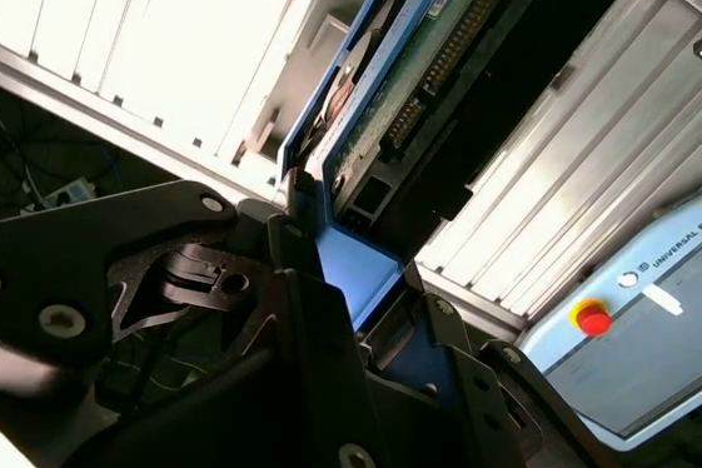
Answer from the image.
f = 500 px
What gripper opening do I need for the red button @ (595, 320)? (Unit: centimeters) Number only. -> 2.8
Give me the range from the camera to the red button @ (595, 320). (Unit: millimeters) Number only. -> 483
